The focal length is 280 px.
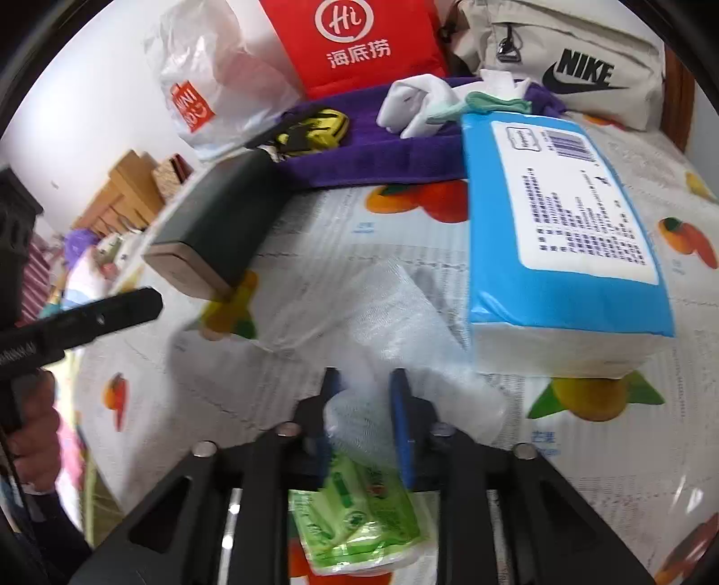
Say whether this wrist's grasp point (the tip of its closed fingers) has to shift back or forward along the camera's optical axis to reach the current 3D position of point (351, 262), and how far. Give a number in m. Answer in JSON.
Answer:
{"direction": "forward", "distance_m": 0.050}

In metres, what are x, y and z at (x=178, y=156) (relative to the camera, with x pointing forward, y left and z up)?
(0.627, 0.588, 0.469)

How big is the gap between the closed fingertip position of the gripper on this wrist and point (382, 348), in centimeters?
2.0

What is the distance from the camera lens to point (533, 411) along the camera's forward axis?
0.10m

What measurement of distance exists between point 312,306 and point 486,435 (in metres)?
0.12

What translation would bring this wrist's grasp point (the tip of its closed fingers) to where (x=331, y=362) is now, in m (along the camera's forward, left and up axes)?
(0.016, 0.019, 0.006)

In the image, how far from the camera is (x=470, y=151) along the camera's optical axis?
0.393 feet

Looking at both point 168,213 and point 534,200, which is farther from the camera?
point 168,213

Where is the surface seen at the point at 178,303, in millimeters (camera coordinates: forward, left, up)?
(218, 175, 2)

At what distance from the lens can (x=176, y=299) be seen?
0.731ft

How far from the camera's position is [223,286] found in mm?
184

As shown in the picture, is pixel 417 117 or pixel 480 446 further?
pixel 417 117

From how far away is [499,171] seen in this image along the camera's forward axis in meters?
0.10

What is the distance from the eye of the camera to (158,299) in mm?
123

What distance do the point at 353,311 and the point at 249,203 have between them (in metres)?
0.12

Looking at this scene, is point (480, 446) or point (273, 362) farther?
point (273, 362)

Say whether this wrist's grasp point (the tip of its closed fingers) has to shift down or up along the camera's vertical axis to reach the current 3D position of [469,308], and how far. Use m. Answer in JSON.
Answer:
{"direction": "up", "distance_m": 0.036}

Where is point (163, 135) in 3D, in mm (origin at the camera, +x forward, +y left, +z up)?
(556, 619, 524)

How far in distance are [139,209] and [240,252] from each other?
0.95 m

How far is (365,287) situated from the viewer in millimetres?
166

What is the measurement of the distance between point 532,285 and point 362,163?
16.9 cm

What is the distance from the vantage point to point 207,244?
16.5 cm

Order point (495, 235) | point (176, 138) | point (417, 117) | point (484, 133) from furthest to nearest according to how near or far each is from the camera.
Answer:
point (176, 138), point (417, 117), point (484, 133), point (495, 235)

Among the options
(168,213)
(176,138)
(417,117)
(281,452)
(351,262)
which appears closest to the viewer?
(281,452)

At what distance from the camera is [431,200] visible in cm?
18.9

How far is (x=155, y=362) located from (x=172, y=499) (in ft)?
0.65

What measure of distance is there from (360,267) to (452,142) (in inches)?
4.50
